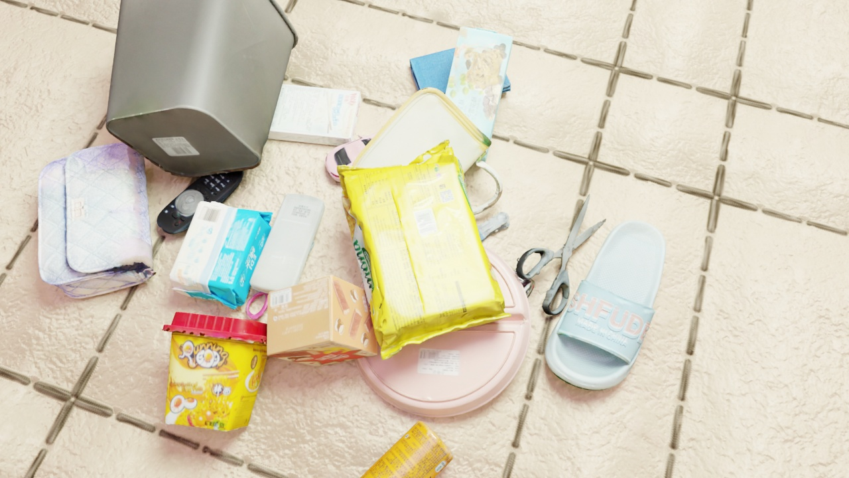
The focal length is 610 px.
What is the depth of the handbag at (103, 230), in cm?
80.6
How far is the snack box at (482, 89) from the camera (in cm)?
84.8
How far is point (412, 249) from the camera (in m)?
0.69
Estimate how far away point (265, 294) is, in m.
0.79
